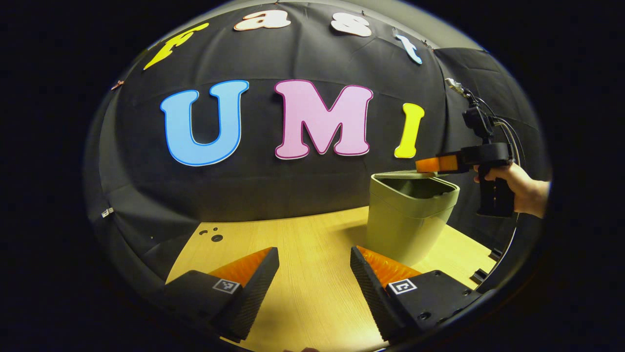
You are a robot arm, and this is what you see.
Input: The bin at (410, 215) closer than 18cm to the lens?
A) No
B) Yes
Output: A)
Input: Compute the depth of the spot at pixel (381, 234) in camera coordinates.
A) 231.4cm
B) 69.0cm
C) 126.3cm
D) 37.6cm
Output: D)
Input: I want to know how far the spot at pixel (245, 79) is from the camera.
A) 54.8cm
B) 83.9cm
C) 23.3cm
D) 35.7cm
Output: D)
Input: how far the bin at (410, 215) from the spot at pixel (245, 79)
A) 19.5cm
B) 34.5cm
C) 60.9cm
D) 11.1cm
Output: C)
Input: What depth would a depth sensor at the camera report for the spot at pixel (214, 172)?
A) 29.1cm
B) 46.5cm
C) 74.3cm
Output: B)
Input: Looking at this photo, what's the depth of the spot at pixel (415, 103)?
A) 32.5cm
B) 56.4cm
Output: B)
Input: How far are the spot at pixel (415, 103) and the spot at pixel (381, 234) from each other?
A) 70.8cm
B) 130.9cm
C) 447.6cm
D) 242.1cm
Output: A)
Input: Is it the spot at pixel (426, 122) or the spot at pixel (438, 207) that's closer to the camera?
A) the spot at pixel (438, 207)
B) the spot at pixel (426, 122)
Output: A)
